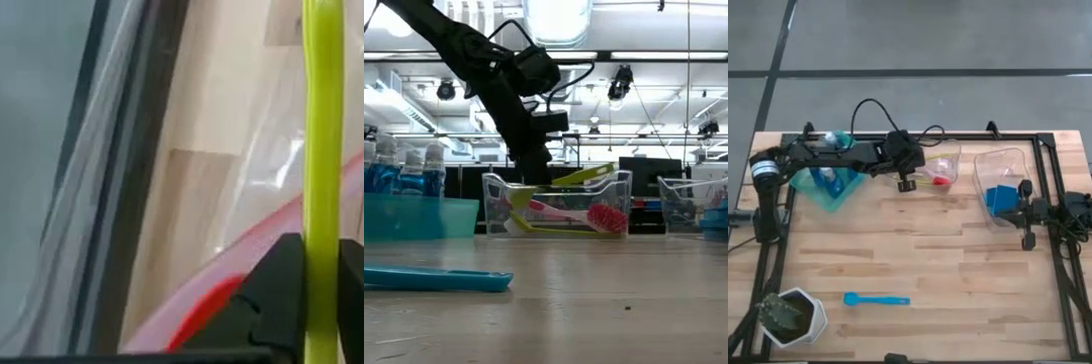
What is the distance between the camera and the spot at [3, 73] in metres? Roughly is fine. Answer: 2.05 m
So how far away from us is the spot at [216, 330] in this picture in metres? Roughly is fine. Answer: 0.07 m
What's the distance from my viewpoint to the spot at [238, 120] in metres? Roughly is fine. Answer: 0.27 m
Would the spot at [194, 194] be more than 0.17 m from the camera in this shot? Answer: Yes
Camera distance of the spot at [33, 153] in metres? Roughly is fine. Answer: 1.80 m
